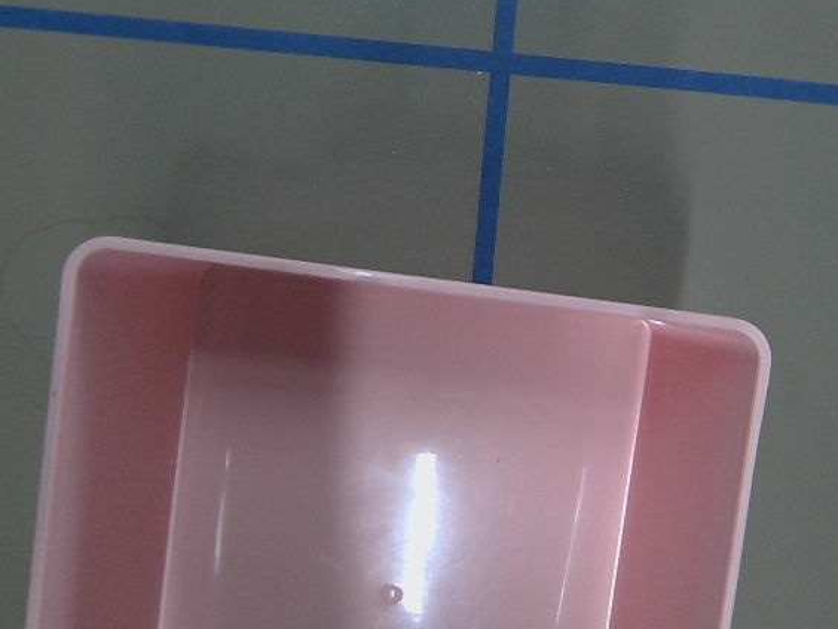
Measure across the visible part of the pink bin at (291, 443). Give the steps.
Real span ~ 24.4 cm
Opposite edges: (48, 431), (746, 503)
Span in pixels = sqrt((746 - 48)**2 + (503 - 431)**2) = 702 px
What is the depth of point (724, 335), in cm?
25.6
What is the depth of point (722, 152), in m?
0.340
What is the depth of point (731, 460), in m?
0.255
